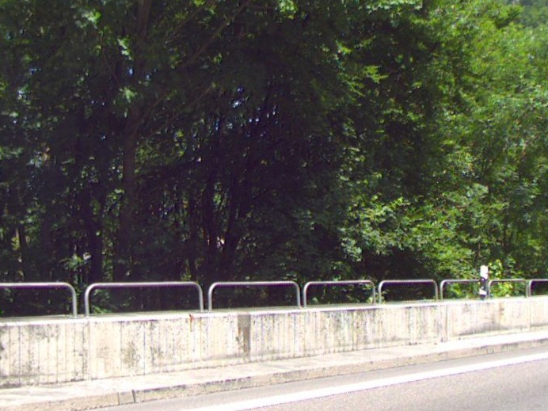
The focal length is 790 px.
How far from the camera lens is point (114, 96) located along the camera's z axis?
1530cm

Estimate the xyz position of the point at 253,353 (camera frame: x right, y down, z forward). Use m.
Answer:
(-0.31, 2.00, 11.07)

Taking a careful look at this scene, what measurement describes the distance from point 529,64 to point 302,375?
73.7 ft

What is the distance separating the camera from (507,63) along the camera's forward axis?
28720 mm

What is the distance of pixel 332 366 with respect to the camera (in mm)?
11202

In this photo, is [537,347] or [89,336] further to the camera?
[537,347]

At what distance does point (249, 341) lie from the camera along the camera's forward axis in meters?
11.0

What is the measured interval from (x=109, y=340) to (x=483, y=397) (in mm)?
4317

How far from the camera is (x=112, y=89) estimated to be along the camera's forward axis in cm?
1790

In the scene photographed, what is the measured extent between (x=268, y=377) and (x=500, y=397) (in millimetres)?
2666

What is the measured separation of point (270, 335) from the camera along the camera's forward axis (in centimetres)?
1138

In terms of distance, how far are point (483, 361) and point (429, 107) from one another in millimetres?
11959

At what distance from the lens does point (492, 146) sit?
91.0 ft

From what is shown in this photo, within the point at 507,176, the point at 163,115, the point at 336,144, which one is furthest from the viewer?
the point at 507,176

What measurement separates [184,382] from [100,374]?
98 cm

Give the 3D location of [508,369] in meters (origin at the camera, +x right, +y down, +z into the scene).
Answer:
(3.34, 2.32, 12.26)

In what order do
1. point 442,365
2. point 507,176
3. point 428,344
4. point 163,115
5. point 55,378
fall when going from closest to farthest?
point 55,378
point 442,365
point 428,344
point 163,115
point 507,176

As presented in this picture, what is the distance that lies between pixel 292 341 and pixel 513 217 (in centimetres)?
2025

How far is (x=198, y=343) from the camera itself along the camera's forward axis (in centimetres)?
1022

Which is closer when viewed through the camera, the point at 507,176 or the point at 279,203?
the point at 279,203

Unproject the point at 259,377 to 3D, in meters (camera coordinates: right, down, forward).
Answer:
(-0.20, 2.09, 9.99)

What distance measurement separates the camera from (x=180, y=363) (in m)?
9.96

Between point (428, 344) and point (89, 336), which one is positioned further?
point (428, 344)
